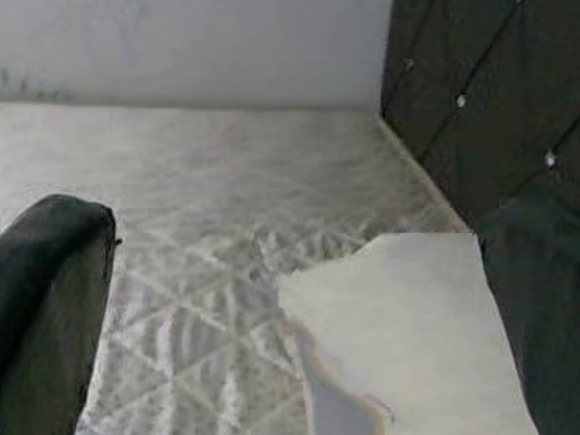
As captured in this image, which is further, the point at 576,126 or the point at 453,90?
the point at 453,90

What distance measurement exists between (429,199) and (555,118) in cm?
31.3

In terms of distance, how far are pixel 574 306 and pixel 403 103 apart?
118.1cm

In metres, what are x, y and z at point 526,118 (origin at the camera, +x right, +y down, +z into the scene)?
(0.291, -0.123, 0.794)

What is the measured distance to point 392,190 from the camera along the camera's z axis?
3.433ft

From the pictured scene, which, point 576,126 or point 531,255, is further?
point 576,126

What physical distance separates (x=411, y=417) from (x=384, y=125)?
3.073 feet

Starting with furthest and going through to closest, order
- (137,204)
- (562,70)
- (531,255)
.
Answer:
(137,204) → (562,70) → (531,255)

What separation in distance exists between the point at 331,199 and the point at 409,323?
0.509 m

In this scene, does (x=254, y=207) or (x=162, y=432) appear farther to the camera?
(x=254, y=207)

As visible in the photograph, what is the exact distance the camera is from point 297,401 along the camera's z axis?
0.627 m

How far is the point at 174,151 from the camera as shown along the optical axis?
1.132 metres

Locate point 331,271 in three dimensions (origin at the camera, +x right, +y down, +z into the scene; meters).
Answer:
(0.041, 0.052, 0.633)

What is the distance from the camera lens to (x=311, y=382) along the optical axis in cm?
52.0

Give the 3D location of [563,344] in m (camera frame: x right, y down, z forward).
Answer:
(0.035, 0.016, 0.084)

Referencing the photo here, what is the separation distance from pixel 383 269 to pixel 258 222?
357 mm

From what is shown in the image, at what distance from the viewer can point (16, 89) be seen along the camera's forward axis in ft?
4.322

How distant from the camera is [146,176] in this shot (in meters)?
1.031

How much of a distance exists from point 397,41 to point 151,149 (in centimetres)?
53.9

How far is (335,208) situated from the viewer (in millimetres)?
979

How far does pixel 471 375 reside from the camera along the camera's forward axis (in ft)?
1.460

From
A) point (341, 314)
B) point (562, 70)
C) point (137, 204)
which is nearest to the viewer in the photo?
point (341, 314)

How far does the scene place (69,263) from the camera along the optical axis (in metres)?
0.077
